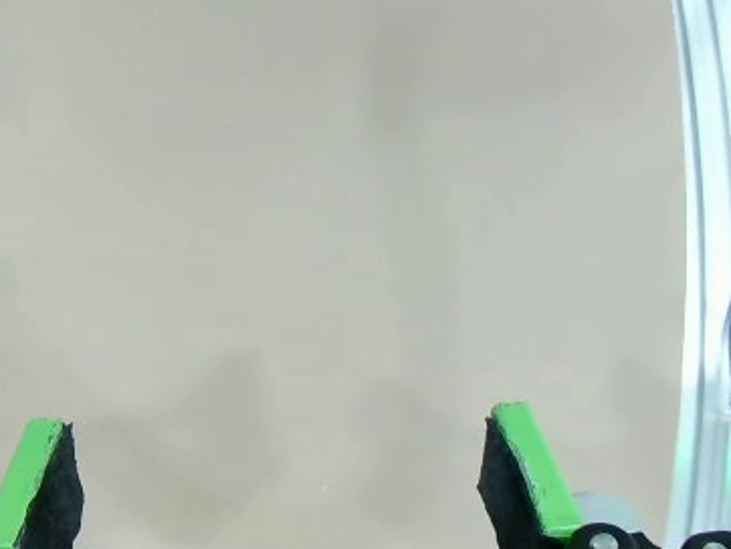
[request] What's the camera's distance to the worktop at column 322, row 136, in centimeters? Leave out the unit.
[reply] 27.1
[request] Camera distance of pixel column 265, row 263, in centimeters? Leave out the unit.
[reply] 26.3
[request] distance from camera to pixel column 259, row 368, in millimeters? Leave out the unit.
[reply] 259
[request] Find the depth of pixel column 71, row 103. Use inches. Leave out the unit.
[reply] 10.0
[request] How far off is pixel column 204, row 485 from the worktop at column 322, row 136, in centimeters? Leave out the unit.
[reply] 13.6
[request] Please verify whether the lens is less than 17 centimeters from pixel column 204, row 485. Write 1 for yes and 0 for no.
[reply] 0
